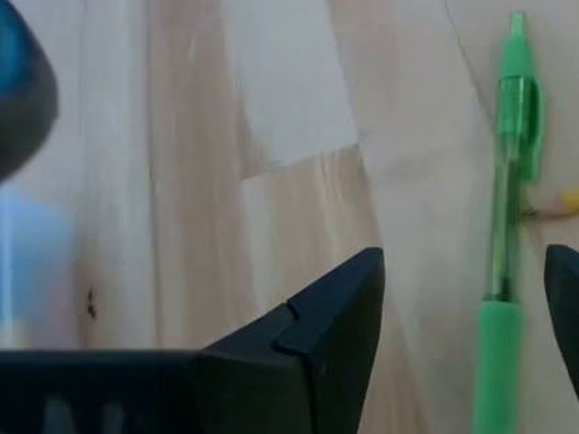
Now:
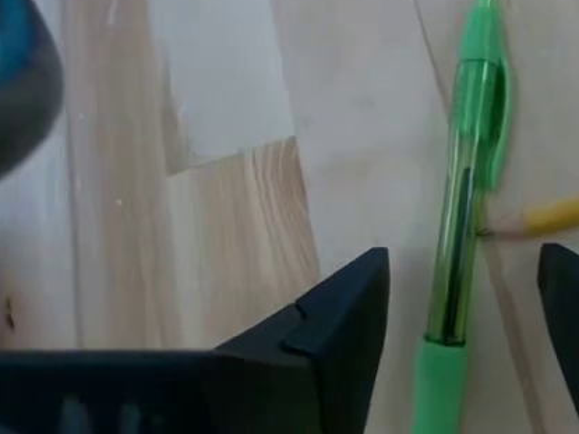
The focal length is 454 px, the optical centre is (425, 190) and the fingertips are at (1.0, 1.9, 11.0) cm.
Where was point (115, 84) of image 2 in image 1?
[194, 105]
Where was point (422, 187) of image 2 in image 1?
[472, 179]
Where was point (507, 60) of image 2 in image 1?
[538, 77]
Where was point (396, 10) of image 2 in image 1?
[442, 43]
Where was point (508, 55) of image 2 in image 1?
[539, 74]
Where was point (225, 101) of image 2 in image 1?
[295, 116]
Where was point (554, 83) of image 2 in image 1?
[577, 94]
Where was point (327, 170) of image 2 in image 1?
[388, 170]
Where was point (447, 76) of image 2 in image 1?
[487, 91]
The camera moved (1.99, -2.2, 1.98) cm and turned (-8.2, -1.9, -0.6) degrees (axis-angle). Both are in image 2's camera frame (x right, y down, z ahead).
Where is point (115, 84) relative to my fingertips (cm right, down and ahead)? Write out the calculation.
Match in image 1: (194, 105)
Lens distortion: small
With the camera's turn undone = (194, 105) rotated by (8.2, 1.9, 0.6) degrees = (206, 35)
Shift in x = 206 − 115 = 91 px
Pixels from centre = 206 − 425 = -219 px
Depth = (focal length × move right − pixels from centre × move ahead) ÷ shift = (454 × 1.99 − (-219) × 1.98) ÷ 91 = (903.46 − (-433.62)) ÷ 91 = 1337.08 ÷ 91 = 14.7 cm
Right of the camera ≈ -10.2 cm
Down from the camera ≈ -3.5 cm
From the fingertips = (right, down, depth) − fingertips = (-10.2, -3.5, 14.7) − (1.0, 1.9, 11.0) = (-11.2, -5.4, 3.7) cm
Between the fingers? no
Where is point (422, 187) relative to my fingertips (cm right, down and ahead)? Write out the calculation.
Match in image 1: (472, 179)
Lens distortion: small
With the camera's turn undone = (472, 179) rotated by (8.2, 1.9, 0.6) degrees = (489, 114)
Shift in y = 114 − 187 = -73 px
Pixels from centre = 114 − 190 = -76 px
Depth = (focal length × move down − pixels from centre × move ahead) ÷ shift = (454 × (-2.2) − (-76) × 1.98) ÷ (-73) = (-998.8 − (-150.48)) ÷ (-73) = -848.32 ÷ (-73) = 11.6 cm
Right of the camera = (x − centre x) × depth ÷ focal length = (422 − 425) × 11.6 ÷ 454 = -0.1 cm
Down from the camera = (y − centre y) × depth ÷ focal length = (187 − 190) × 11.6 ÷ 454 = -0.1 cm
From the fingertips = (right, down, depth) − fingertips = (-0.1, -0.1, 11.6) − (1.0, 1.9, 11.0) = (-1.1, -2.0, 0.6) cm
Between the fingers? maybe
